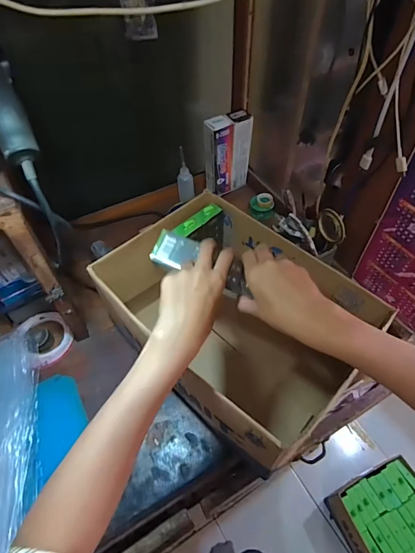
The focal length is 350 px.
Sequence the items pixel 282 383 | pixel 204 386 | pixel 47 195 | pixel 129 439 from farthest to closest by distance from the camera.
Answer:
pixel 47 195
pixel 282 383
pixel 204 386
pixel 129 439

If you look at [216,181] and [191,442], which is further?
[216,181]

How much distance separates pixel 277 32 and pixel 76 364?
77.3cm

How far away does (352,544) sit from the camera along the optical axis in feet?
3.269

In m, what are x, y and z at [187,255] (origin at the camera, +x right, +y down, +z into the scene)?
(-0.025, -0.027, 0.452)

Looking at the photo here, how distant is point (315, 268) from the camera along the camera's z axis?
1.651 ft

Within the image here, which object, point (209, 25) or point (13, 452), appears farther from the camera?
point (209, 25)

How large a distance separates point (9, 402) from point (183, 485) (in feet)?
0.948

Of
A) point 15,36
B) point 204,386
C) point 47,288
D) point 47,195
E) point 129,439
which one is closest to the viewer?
point 129,439

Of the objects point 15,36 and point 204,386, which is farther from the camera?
point 15,36

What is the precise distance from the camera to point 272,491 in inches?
43.76

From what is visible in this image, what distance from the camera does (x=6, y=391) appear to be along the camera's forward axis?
552 millimetres

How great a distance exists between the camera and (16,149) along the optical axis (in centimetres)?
35.0

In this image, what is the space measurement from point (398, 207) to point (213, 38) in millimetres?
477

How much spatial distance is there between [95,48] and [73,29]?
49mm

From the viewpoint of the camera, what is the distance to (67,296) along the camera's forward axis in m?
0.659

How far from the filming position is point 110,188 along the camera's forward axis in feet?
2.770

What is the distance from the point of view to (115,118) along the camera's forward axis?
80.3 centimetres

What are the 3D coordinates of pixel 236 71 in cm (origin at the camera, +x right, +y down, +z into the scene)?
(5.7, -40.3, 69.0)

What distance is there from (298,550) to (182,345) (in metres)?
1.054

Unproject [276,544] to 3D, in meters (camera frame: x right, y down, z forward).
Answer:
(0.208, 0.796, 1.051)

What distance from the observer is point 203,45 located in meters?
0.687

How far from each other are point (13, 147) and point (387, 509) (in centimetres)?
119.0
